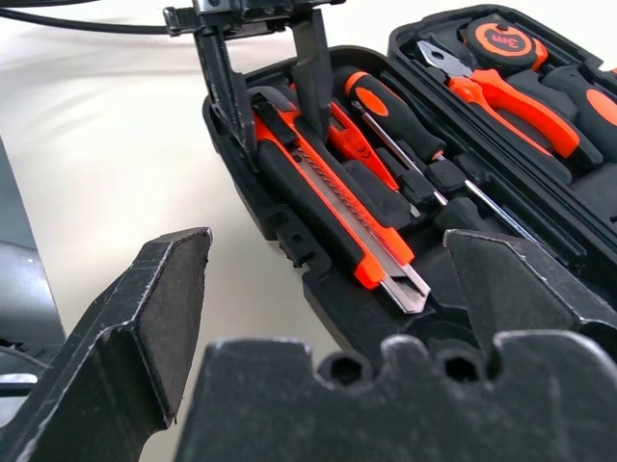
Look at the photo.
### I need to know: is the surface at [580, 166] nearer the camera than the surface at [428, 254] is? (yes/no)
no

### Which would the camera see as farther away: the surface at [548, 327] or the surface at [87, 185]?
surface at [87, 185]

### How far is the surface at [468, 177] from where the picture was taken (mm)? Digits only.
225

